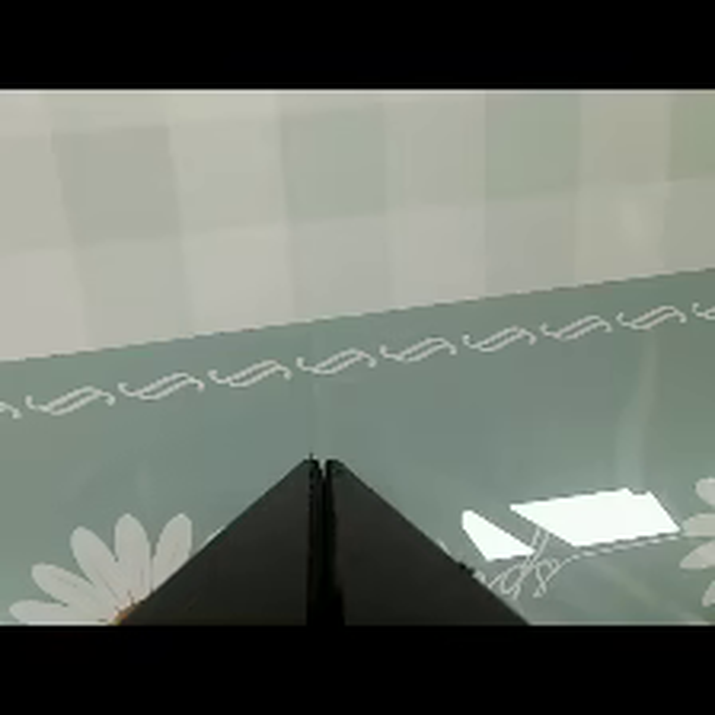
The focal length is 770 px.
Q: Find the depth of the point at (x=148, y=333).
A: The camera is 11.6 inches from the point at (x=148, y=333).
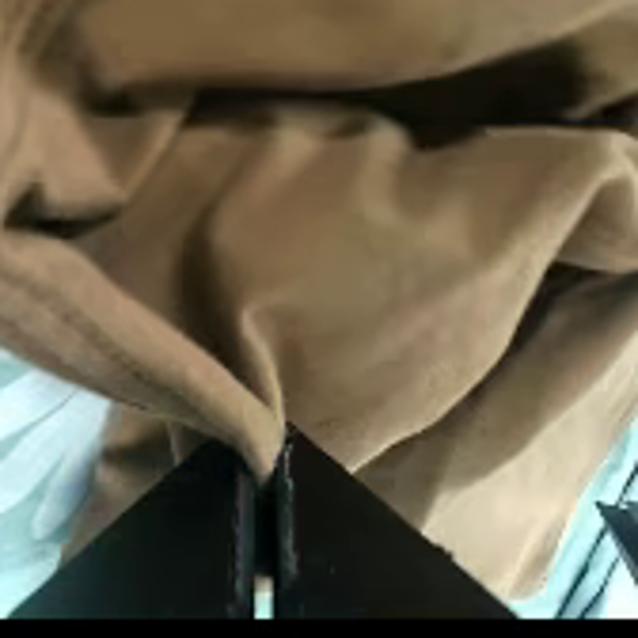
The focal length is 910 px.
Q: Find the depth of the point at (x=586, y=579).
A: The camera is 30.5 inches from the point at (x=586, y=579).
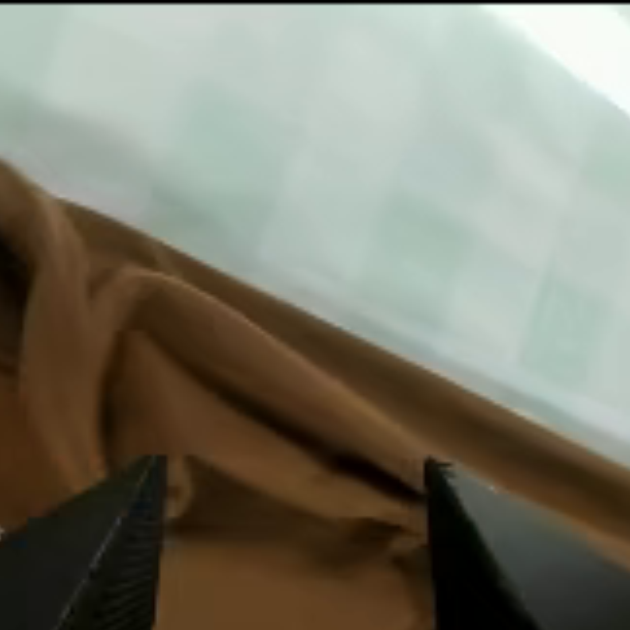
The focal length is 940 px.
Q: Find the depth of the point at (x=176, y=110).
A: The camera is 11.0 inches from the point at (x=176, y=110).
